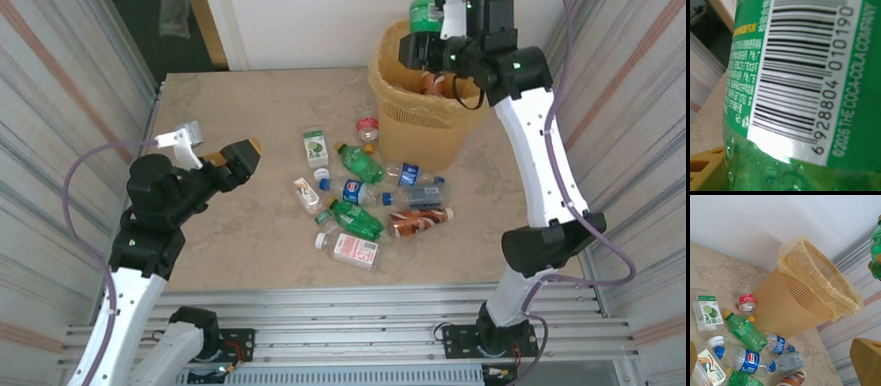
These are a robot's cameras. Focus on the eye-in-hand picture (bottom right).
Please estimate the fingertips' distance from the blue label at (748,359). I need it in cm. 33.8 cm
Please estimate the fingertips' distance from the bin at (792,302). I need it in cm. 36.0 cm
